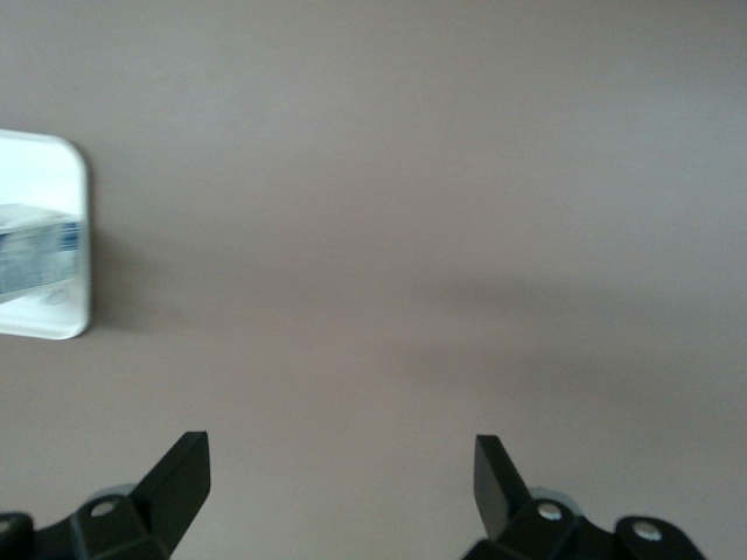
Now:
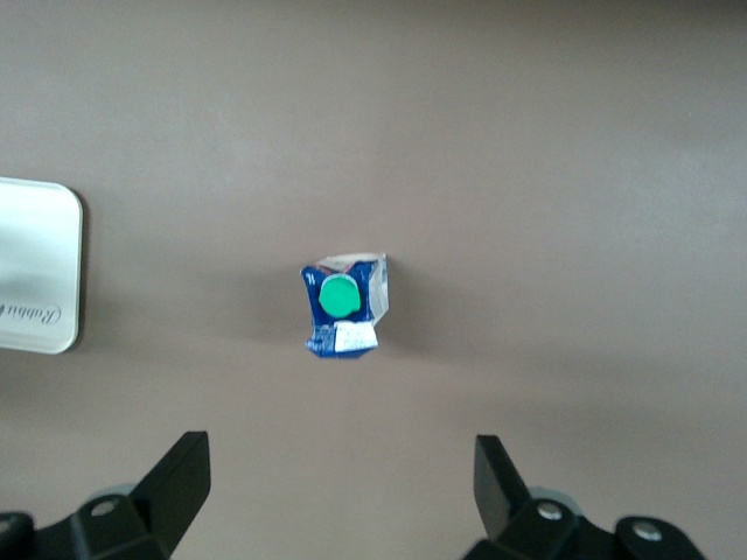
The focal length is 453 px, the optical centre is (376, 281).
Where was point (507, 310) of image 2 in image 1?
[591, 290]
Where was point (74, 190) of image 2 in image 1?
[74, 144]
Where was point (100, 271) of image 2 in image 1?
[113, 243]
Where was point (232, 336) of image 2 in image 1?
[274, 318]
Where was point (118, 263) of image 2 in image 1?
[134, 233]
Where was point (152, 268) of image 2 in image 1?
[176, 240]
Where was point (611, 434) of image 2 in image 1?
[691, 421]
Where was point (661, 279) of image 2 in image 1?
out of view
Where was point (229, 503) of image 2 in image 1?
[271, 496]
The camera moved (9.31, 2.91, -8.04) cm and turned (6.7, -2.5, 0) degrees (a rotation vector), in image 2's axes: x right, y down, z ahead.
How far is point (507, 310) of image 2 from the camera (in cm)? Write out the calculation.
Same point in image 1: (591, 290)
Lens distortion: small
Corrected for the turn = (591, 290) rotated by (-6.7, 2.5, 0) degrees = (618, 344)
Parallax in x = 618 − 507 = 111 px
Pixels from centre = 618 − 376 = 242 px
Depth = (focal length × move right − pixels from centre × move ahead) ÷ parallax = (453 × 9.31 − 242 × (-8.04)) ÷ 111 = (4217.43 − (-1945.68)) ÷ 111 = 6163.11 ÷ 111 = 55.5 cm
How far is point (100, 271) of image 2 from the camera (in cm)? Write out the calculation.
Same point in image 1: (113, 243)
Lens distortion: small
Corrected for the turn = (113, 243) rotated by (-6.7, 2.5, 0) degrees = (140, 296)
Parallax in x = 140 − 100 = 40 px
Pixels from centre = 140 − 376 = -236 px
Depth = (focal length × move right − pixels from centre × move ahead) ÷ parallax = (453 × 9.31 − (-236) × (-8.04)) ÷ 40 = (4217.43 − 1897.44) ÷ 40 = 2319.99 ÷ 40 = 58.0 cm
